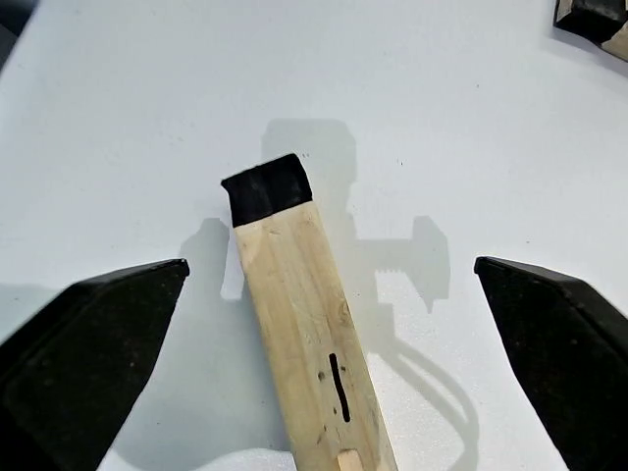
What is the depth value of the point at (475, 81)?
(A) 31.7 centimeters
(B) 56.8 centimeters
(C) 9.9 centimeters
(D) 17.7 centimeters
D
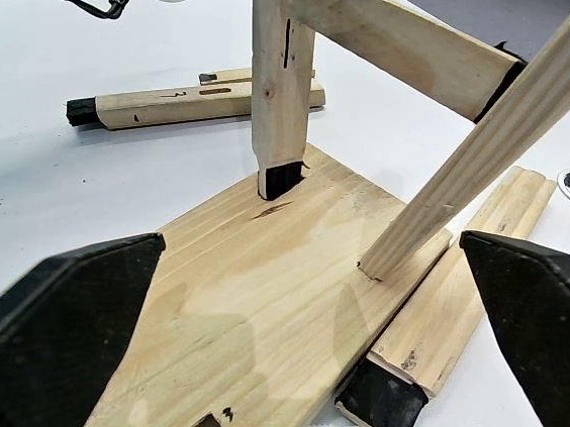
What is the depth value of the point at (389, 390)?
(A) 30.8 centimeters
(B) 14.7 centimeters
B
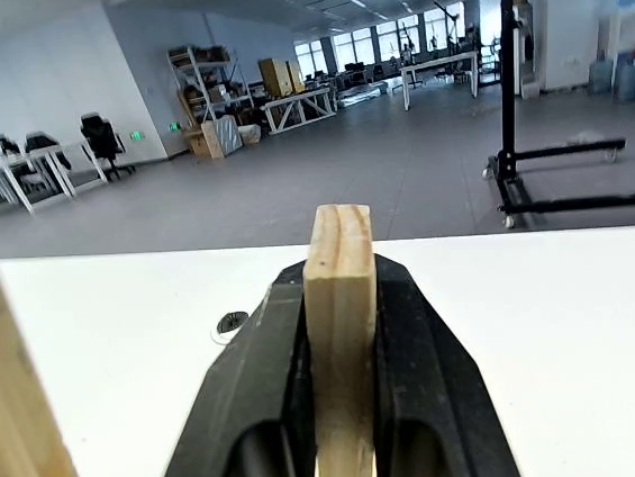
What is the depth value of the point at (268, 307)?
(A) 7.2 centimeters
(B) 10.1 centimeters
A
